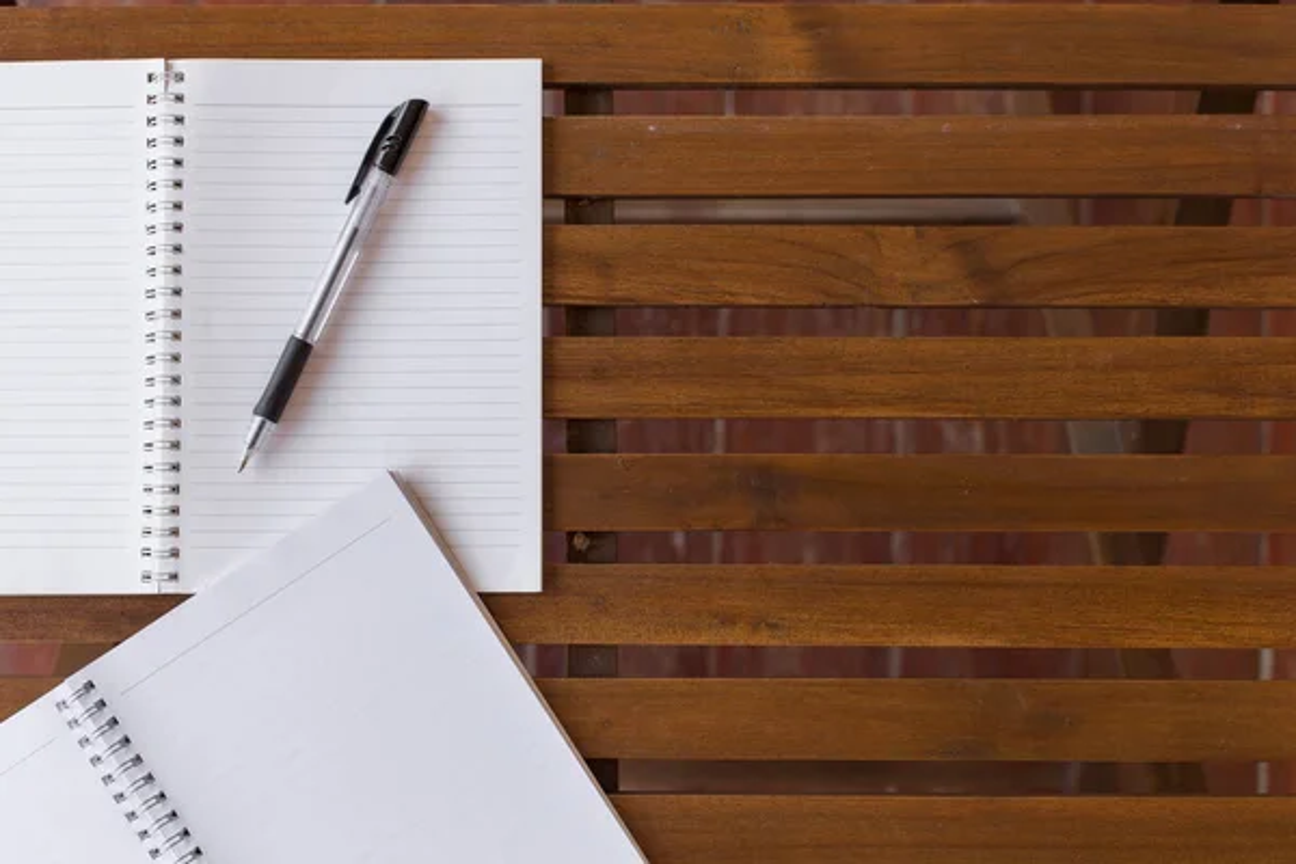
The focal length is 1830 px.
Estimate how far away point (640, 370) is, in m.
0.680
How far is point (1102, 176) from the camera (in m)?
0.687
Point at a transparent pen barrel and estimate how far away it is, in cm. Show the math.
Location: (344, 255)
Opposite edges: (305, 340), (383, 173)
Apparent span = sqrt((383 - 305)^2 + (340 - 173)^2) = 184 px
Physical span: about 6.7 cm
Depth = focal length * physical span / apparent span = 1830 * 6.7 / 184 = 66.6 cm
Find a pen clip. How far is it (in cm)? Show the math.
Location: (389, 143)
Opposite edges: (346, 201), (422, 100)
Apparent span = sqrt((422 - 346)^2 + (201 - 100)^2) = 126 px
Physical span: about 4.7 cm
Depth = focal length * physical span / apparent span = 1830 * 4.7 / 126 = 68.3 cm
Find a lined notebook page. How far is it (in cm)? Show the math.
Location: (389, 325)
Opposite edges: (351, 65), (480, 588)
Apparent span = sqrt((480 - 351)^2 + (588 - 65)^2) = 539 px
Physical span: about 19.9 cm
Depth = focal length * physical span / apparent span = 1830 * 19.9 / 539 = 67.6 cm
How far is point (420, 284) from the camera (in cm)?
67.9
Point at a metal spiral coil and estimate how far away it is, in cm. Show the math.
Location: (163, 327)
Opposite edges: (158, 582), (167, 72)
Apparent span = sqrt((167 - 158)^2 + (582 - 72)^2) = 510 px
Physical span: about 18.8 cm
Depth = focal length * physical span / apparent span = 1830 * 18.8 / 510 = 67.5 cm
